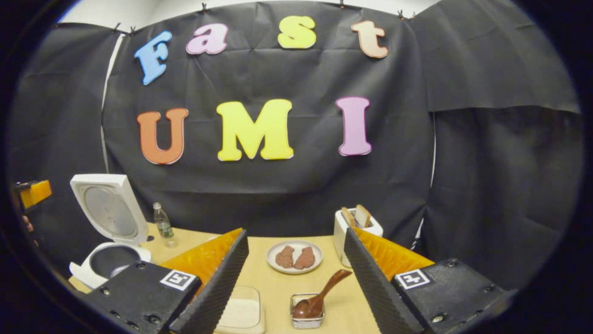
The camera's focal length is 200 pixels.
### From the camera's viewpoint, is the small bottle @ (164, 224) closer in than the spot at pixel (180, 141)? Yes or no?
Yes.

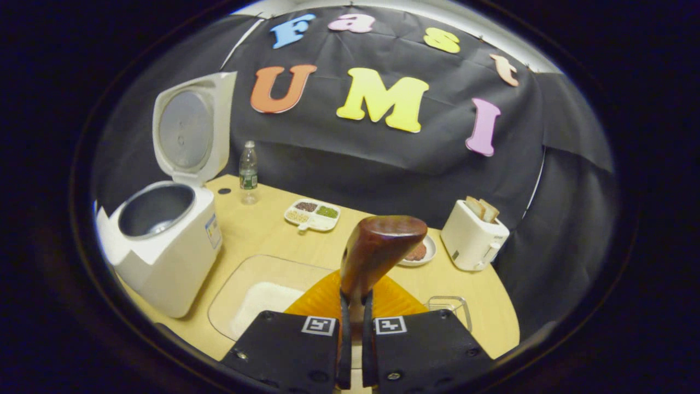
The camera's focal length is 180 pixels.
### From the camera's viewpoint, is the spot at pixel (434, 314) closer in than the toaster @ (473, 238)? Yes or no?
Yes.

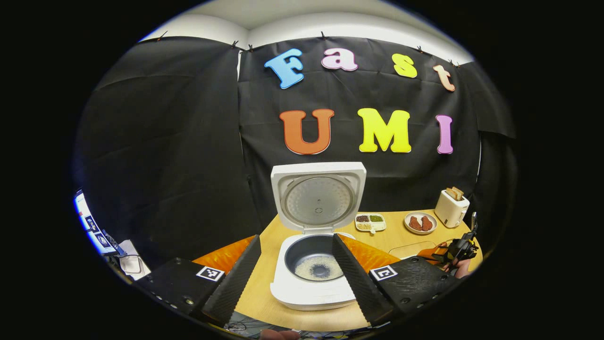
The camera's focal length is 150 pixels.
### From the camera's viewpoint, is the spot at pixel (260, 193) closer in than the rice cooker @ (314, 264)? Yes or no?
No.

